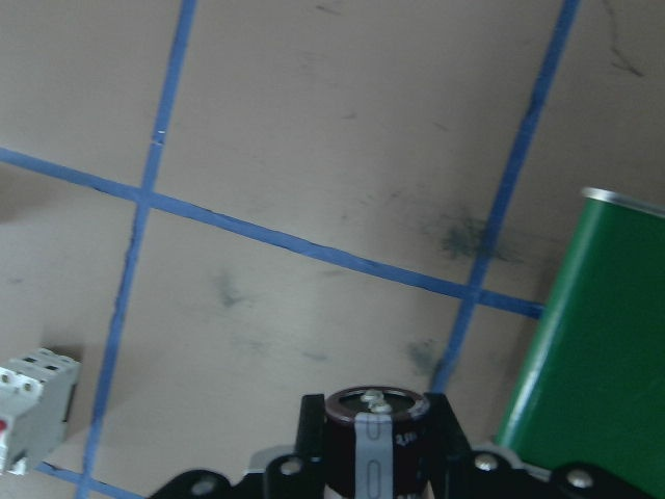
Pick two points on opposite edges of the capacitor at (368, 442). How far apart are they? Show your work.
Physical span ≈ 2.8 cm
Edges: (325, 442), (426, 442)
Apparent span = 426 - 325 = 101 px
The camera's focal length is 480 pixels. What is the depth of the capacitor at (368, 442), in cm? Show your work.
Depth = focal length · physical span / apparent span = 480 · 2.8 / 101 = 13.3 cm
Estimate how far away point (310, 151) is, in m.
0.330
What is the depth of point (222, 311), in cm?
35.3
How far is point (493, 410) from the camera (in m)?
0.341
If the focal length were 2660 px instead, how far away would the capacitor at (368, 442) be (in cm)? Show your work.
Depth = focal length · physical span / apparent span = 2660 · 2.8 / 101 = 73.7 cm
